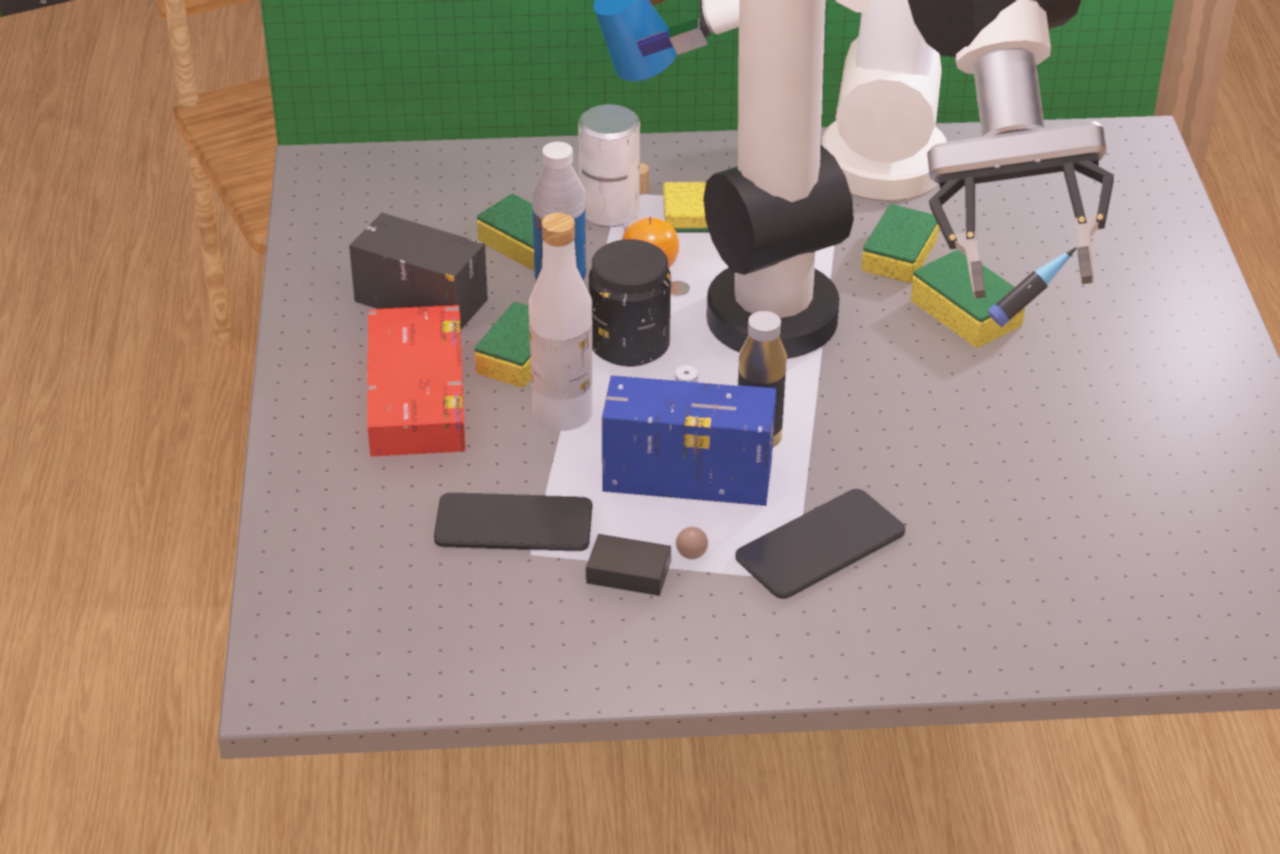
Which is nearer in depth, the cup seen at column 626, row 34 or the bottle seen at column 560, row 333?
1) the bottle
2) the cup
1) the bottle
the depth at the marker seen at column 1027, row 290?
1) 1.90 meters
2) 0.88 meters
1) 1.90 meters
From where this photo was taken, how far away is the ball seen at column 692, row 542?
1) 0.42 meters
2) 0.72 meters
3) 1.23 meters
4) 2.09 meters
4) 2.09 meters
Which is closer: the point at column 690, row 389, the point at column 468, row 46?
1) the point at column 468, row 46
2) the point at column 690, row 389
2) the point at column 690, row 389
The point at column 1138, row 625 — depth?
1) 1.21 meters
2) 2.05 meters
2) 2.05 meters
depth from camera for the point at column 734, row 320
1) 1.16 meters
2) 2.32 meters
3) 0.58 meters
2) 2.32 meters
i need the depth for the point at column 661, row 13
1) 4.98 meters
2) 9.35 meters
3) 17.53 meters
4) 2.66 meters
4) 2.66 meters
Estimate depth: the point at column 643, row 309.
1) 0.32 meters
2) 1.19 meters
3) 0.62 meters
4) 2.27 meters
4) 2.27 meters
